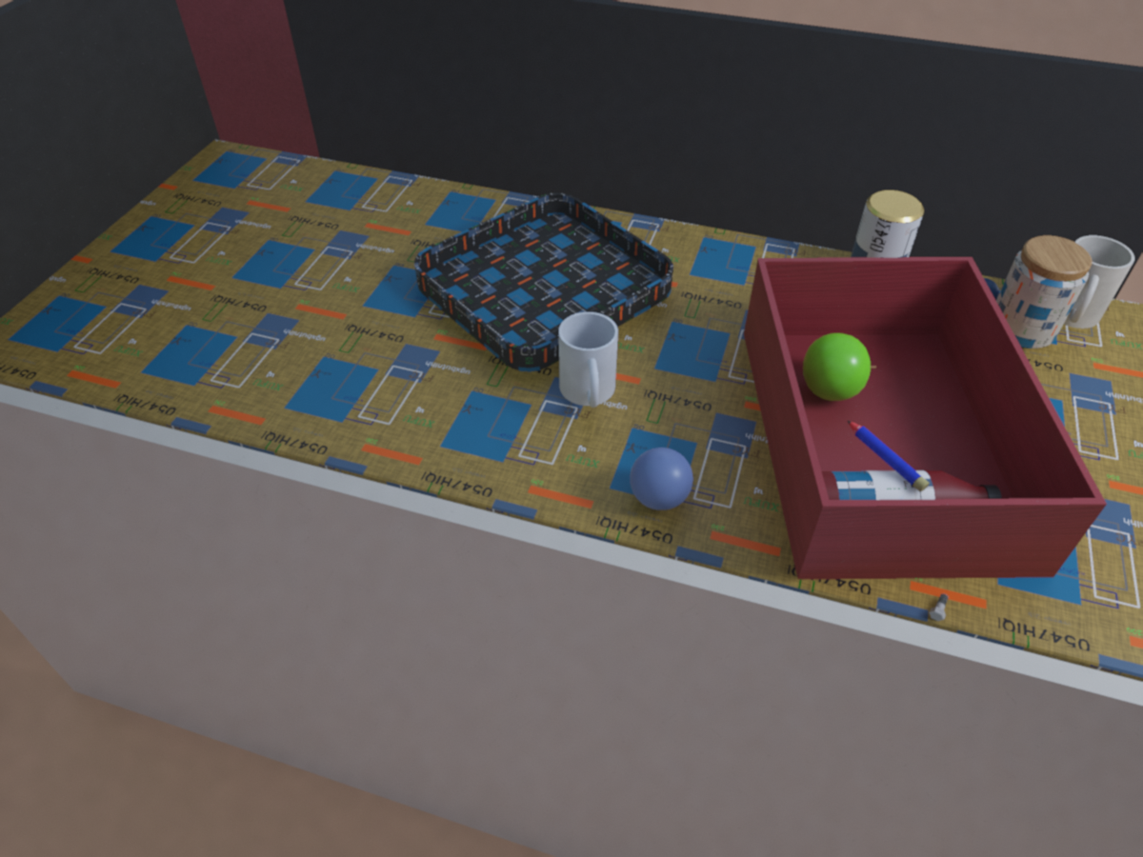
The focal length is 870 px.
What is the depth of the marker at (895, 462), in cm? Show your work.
True span ≈ 10.3 cm
Endpoints: (848, 421), (925, 488)
Apparent span = √((925 − 848)² + (488 − 421)²) = 102 px
Distance from the camera = focal length × true span ÷ apparent span = 870 × 10.3 ÷ 102 = 87.9 cm
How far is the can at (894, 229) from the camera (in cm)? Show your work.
True span ≈ 7.2 cm
Endpoints: (861, 220), (915, 235)
Apparent span = √((915 − 861)² + (235 − 220)²) = 56 px
Distance from the camera = focal length × true span ÷ apparent span = 870 × 7.2 ÷ 56 = 111.9 cm
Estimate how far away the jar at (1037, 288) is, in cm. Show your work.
True span ≈ 8.3 cm
Endpoints: (1008, 274), (1072, 306)
Apparent span = √((1072 − 1008)² + (306 − 274)²) = 72 px
Distance from the camera = focal length × true span ÷ apparent span = 870 × 8.3 ÷ 72 = 100.3 cm
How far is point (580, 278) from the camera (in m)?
1.215
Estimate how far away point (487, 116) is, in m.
1.648
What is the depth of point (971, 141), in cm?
140.5
